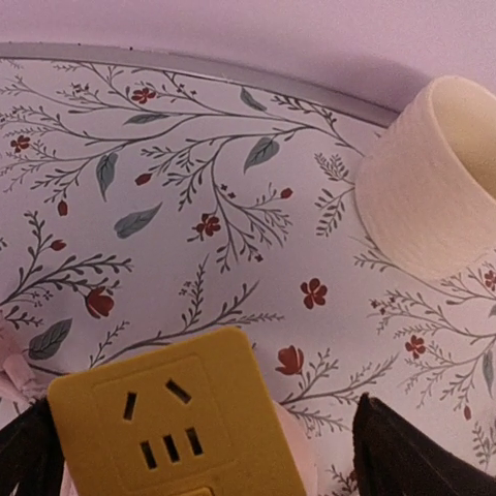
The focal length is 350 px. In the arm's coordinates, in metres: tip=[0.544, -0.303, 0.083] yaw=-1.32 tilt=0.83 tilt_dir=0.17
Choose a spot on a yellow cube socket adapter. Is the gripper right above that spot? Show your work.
Yellow cube socket adapter: at (175, 421)
Spot straight below the gripper: (208, 421)
Error right in the picture: about -0.010 m
Error up in the picture: about 0.002 m
Picture right, in the arm's axes = (cos(yaw), sin(yaw)) = (cos(-1.32), sin(-1.32)) = (0.248, -0.969)
Picture up, in the arm's axes = (-sin(yaw), cos(yaw)) = (0.969, 0.248)
Move = error right * picture right + error up * picture up = -0.010 * (0.248, -0.969) + 0.002 * (0.969, 0.248) = (-0.001, 0.010) m
Target = tip + move = (0.544, -0.303) + (-0.001, 0.010) = (0.543, -0.293) m
Length of the move = sqrt((-0.001)^2 + 0.010^2) = 0.010 m
Lined up (within 0.02 m)? 0.010 < 0.02, so yes
